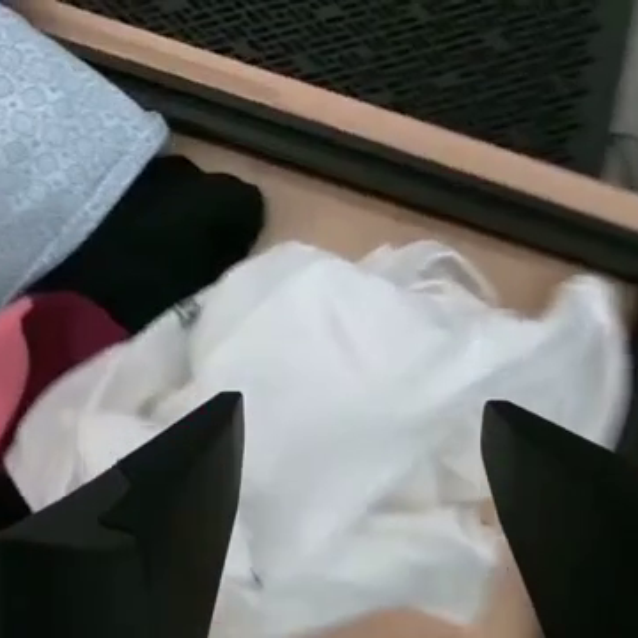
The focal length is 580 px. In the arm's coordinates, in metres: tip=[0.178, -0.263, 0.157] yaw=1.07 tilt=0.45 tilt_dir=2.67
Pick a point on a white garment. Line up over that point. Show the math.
White garment: at (367, 353)
Spot straight below the gripper: (344, 398)
Error right in the image ≈ 0.009 m
Error up in the image ≈ 0.016 m
Image right, in the arm's axes = (cos(yaw), sin(yaw)) = (cos(1.07), sin(1.07)) = (0.480, 0.877)
Image up, in the arm's axes = (-sin(yaw), cos(yaw)) = (-0.877, 0.480)
Move = error right * image right + error up * image up = 0.009 * (0.480, 0.877) + 0.016 * (-0.877, 0.480) = (-0.010, 0.016) m
Target = tip + move = (0.178, -0.263) + (-0.010, 0.016) = (0.168, -0.247) m
Distance to move = sqrt((-0.010)^2 + 0.016^2) = 0.019 m
Lined up before the move (within 0.02 m)? 0.019 < 0.02, so yes
